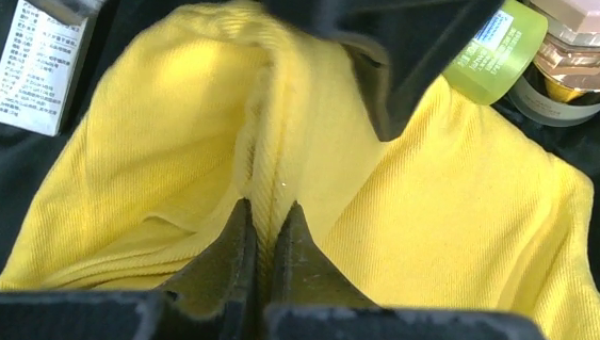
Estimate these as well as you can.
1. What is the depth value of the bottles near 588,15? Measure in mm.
~198 millimetres
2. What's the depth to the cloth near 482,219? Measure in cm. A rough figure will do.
~23 centimetres
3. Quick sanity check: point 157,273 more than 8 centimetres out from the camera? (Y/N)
Y
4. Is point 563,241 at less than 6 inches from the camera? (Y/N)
N
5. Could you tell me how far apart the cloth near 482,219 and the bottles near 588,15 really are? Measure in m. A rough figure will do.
~0.10 metres
